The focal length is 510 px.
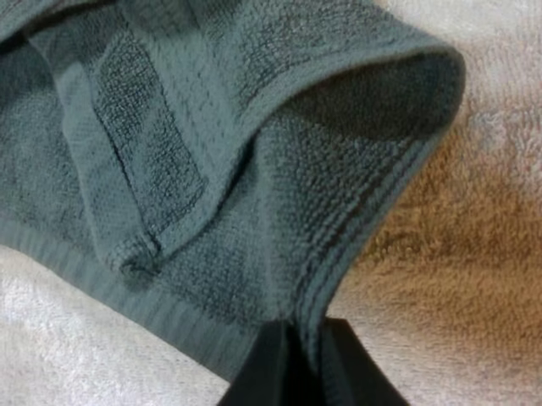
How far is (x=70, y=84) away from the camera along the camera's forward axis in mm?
181

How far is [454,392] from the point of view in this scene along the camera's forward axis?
20.7 cm

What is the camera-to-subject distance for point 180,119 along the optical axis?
0.520 ft

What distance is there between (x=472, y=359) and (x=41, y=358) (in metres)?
0.207

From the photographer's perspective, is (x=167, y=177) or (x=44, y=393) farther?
(x=44, y=393)

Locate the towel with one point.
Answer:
[253,169]

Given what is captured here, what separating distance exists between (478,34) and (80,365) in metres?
0.236

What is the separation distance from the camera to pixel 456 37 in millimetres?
204

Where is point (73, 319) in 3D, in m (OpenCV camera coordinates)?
(-0.102, 0.054, 0.259)

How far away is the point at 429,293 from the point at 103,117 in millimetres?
141

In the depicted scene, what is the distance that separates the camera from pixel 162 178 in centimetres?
16.0

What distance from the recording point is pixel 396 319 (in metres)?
0.214

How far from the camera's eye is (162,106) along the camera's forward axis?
163 millimetres

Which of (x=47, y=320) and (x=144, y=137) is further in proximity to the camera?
(x=47, y=320)

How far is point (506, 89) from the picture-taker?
0.655 feet

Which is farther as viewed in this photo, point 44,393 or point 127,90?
point 44,393

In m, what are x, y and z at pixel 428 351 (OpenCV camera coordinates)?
(0.061, 0.057, 0.211)

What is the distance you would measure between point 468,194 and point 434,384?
0.256 ft
